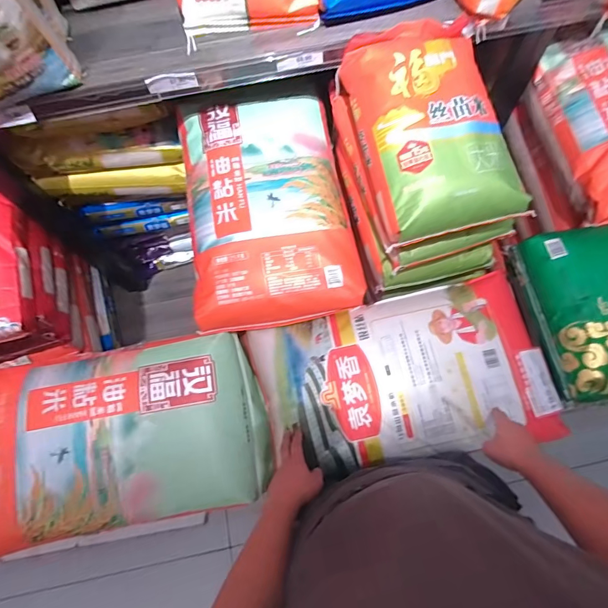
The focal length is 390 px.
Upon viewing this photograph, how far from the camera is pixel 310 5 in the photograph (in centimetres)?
79.1

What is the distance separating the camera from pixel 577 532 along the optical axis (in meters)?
0.452

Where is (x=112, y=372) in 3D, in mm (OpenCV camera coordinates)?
(-400, 144, 822)

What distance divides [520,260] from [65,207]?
1.274m

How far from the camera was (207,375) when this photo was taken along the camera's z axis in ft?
2.703

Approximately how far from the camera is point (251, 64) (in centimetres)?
83.2

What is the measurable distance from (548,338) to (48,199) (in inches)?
53.31

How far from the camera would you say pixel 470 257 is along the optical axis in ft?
2.887

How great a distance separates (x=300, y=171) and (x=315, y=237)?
164 mm

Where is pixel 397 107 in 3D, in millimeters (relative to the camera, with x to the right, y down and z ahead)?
(182, -384, 756)

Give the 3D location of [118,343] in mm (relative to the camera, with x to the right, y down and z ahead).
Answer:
(-703, 150, 1499)

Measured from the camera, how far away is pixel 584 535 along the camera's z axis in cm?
43.6

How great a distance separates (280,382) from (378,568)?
0.497 meters

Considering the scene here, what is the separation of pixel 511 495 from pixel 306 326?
1.579 ft

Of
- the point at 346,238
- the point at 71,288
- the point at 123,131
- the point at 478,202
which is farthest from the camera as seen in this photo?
the point at 71,288

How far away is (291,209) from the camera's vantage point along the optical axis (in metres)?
0.858

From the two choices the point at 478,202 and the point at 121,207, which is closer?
the point at 478,202

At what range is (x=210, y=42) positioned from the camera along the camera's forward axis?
0.816 meters

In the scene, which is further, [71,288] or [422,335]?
[71,288]

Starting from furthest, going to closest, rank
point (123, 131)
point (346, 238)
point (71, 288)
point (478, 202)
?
1. point (71, 288)
2. point (123, 131)
3. point (346, 238)
4. point (478, 202)

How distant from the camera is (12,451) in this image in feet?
2.570

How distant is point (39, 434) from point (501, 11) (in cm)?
126.0

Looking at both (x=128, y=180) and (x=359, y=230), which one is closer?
(x=359, y=230)
